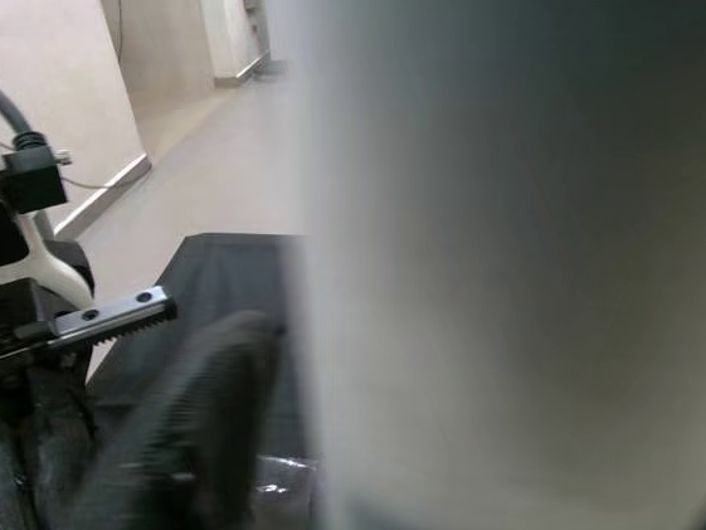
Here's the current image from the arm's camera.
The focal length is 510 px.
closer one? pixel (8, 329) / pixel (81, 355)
The closer one is pixel (8, 329).

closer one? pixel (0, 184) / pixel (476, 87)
The closer one is pixel (476, 87).

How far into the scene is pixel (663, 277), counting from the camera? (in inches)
Pixel (663, 277) sits about 1.6 inches away.

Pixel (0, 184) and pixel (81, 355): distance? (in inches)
It's about 2.8 inches.

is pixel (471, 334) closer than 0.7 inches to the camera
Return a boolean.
false

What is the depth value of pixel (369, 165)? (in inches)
Depth: 1.6 inches.

